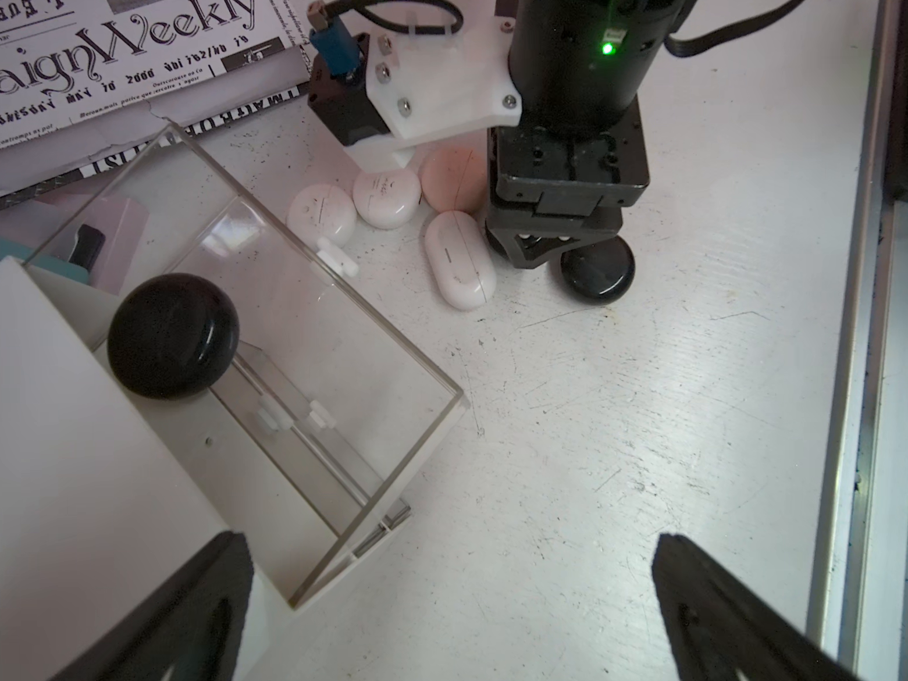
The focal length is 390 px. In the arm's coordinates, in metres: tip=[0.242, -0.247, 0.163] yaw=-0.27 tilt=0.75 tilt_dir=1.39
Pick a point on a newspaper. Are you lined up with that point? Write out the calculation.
Newspaper: at (23, 64)
Where the gripper would land if lowered vertically: (490, 495)
Gap right in the image ≈ -0.296 m
Gap up in the image ≈ 0.250 m
Image right, in the arm's axes = (cos(yaw), sin(yaw)) = (cos(-0.27), sin(-0.27)) = (0.964, -0.267)
Image up, in the arm's axes = (-sin(yaw), cos(yaw)) = (0.267, 0.964)
Move = gap right · image right + gap up · image up = -0.296 · (0.964, -0.267) + 0.250 · (0.267, 0.964) = (-0.219, 0.320) m
Target = tip + move = (0.242, -0.247) + (-0.219, 0.320) = (0.023, 0.073) m
Length of the move = √((-0.219)² + 0.320²) = 0.388 m
Lined up (within 0.02 m)? 0.388 ≥ 0.02, so no
